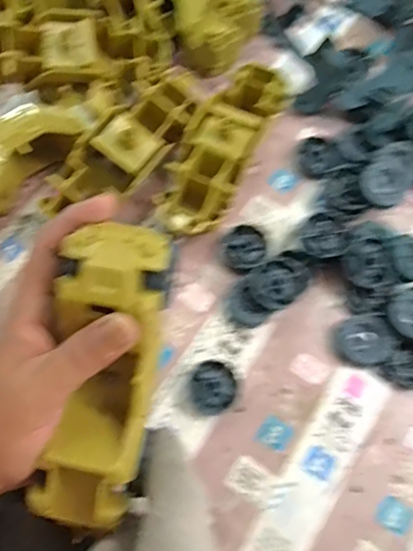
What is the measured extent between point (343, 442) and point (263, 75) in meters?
0.315

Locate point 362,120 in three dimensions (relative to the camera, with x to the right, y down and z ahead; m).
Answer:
(0.139, -0.139, 0.455)

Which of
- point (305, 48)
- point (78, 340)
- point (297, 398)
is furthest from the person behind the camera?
point (305, 48)

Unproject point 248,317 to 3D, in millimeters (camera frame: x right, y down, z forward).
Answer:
(33, 32, 396)

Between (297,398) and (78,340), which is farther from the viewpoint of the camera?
(297,398)

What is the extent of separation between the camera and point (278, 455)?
370 mm

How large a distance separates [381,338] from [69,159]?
281 millimetres

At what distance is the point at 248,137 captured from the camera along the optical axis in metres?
0.408

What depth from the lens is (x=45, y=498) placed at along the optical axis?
0.865 ft

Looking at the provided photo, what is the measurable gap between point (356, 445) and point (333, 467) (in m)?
0.023

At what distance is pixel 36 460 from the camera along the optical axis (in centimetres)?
25.7

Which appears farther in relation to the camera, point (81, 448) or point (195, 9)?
point (195, 9)

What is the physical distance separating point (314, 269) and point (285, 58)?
9.13 inches

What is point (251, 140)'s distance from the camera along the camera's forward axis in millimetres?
408

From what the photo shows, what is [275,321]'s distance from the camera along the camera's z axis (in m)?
0.403

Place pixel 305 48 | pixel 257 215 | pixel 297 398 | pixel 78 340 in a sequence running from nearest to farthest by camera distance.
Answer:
pixel 78 340 < pixel 297 398 < pixel 257 215 < pixel 305 48

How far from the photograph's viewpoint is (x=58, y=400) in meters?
0.253

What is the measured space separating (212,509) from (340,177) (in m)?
0.276

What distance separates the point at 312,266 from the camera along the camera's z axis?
41.2cm

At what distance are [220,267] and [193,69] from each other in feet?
0.700

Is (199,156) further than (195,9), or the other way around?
(195,9)

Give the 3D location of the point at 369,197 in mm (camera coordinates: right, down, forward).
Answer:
(131, -63, 412)

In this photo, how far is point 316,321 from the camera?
15.95 inches
